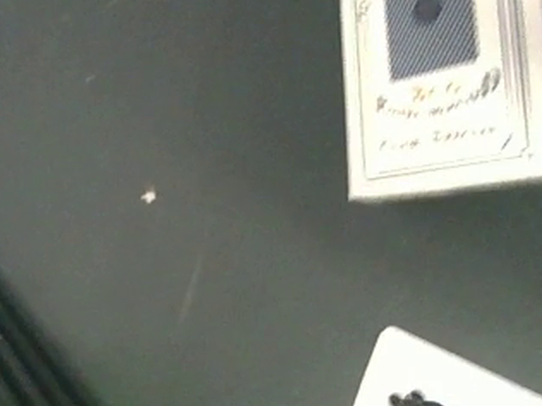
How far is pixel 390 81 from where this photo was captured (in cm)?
22.4

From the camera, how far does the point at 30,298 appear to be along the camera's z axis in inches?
15.60

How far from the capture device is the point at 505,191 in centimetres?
21.8

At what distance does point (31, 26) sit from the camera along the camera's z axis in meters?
0.42

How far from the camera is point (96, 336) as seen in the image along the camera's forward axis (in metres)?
0.35

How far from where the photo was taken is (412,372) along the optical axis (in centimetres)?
23.2

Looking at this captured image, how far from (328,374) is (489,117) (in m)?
0.11

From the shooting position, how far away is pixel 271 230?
0.28 metres

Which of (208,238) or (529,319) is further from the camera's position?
(208,238)

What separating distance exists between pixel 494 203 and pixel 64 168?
9.85 inches

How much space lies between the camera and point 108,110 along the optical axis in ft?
1.17

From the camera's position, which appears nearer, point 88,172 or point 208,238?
point 208,238

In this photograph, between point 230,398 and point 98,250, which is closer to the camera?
point 230,398

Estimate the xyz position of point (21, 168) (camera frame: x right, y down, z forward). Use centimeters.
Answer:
(-16.0, -2.2, 41.5)

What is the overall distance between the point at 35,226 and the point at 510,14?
0.30 meters

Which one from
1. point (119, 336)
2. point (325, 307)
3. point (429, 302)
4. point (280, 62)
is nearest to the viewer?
point (429, 302)

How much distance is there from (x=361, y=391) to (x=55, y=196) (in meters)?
0.22

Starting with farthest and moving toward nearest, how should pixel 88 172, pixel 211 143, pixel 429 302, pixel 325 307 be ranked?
pixel 88 172, pixel 211 143, pixel 325 307, pixel 429 302

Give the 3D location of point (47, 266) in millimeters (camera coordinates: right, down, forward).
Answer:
(-133, 38, 386)

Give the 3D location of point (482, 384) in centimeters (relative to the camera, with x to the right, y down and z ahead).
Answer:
(6.4, 5.6, 21.7)

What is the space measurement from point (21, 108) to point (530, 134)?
0.33 metres

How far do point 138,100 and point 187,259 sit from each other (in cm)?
9.1

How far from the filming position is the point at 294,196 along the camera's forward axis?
10.64 inches
